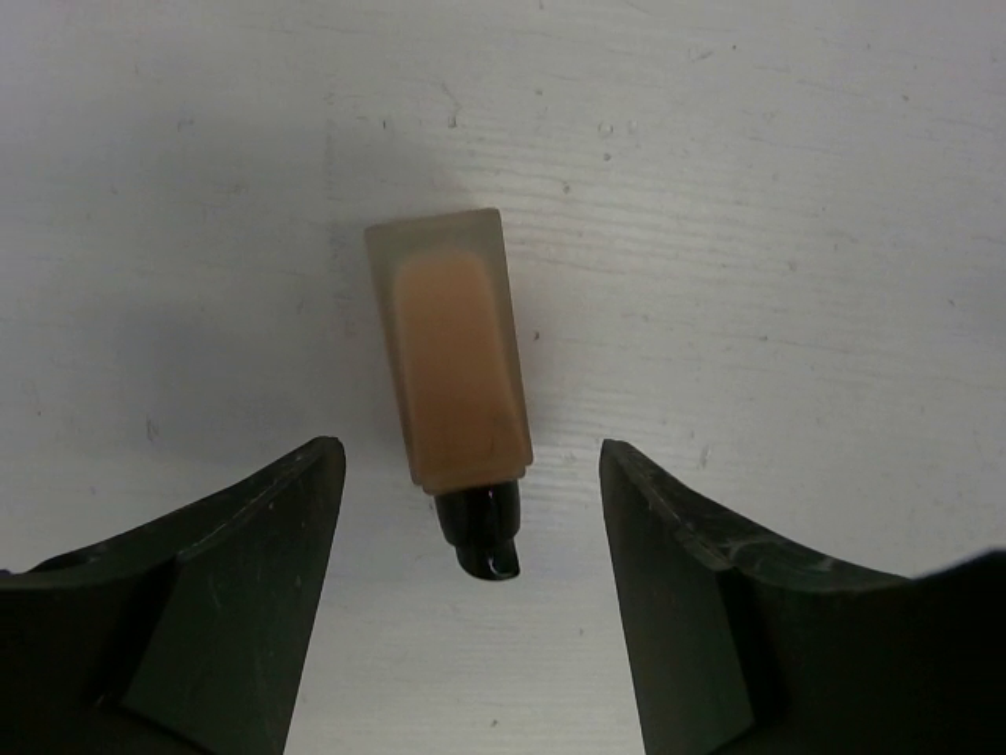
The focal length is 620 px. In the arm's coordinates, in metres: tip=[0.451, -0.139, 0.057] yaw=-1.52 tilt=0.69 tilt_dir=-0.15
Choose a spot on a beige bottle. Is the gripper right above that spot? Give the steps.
Beige bottle: at (437, 268)
Going straight down, the gripper lands at: (466, 445)
Offset right in the picture ~ -0.006 m
Offset up in the picture ~ 0.044 m
Picture right, in the arm's axes = (cos(yaw), sin(yaw)) = (cos(-1.52), sin(-1.52)) = (0.051, -0.999)
Picture up, in the arm's axes = (-sin(yaw), cos(yaw)) = (0.999, 0.051)
Move = offset right * picture right + offset up * picture up = -0.006 * (0.051, -0.999) + 0.044 * (0.999, 0.051) = (0.044, 0.008) m
Goal = tip + move = (0.451, -0.139) + (0.044, 0.008) = (0.495, -0.131) m
Length of the move = sqrt(0.044**2 + 0.008**2) = 0.045 m
Lined up (within 0.02 m)? 0.045 >= 0.02, so no
